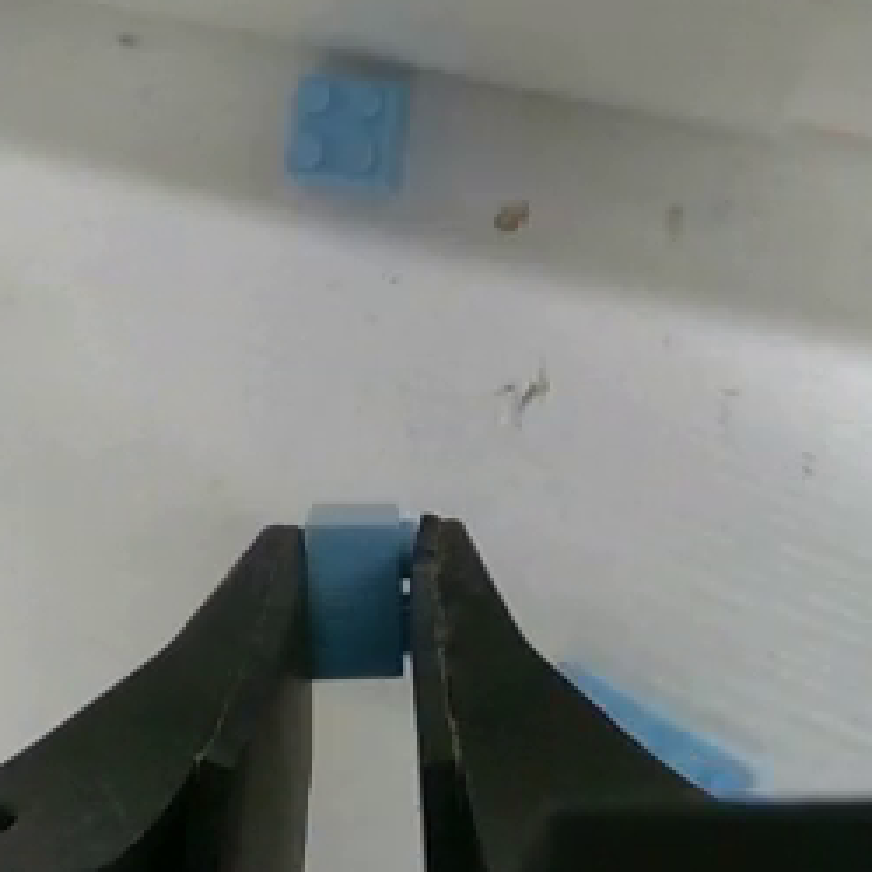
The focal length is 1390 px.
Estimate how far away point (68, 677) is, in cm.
22.0
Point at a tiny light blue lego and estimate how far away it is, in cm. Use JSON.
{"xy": [358, 593], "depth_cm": 13.6}
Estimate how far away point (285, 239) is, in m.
0.217
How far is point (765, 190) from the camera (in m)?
0.202
